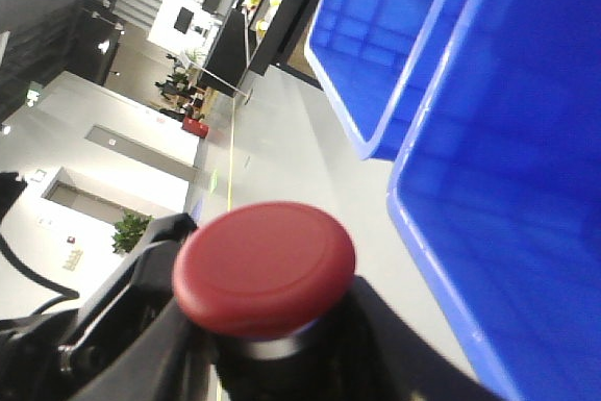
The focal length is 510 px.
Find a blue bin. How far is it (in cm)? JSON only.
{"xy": [495, 194], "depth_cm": 33.7}
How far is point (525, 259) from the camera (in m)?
0.30
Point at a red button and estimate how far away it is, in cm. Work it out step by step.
Pixel: (259, 272)
Endpoints: (185, 313), (341, 227)
Apparent size = √((341 - 185)² + (313 - 227)²) = 178 px
Actual size ≈ 3.3 cm
Depth = focal length × actual size / apparent size = 510 × 3.3 / 178 = 9.5 cm
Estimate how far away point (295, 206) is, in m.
0.11
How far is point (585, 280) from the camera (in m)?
0.30
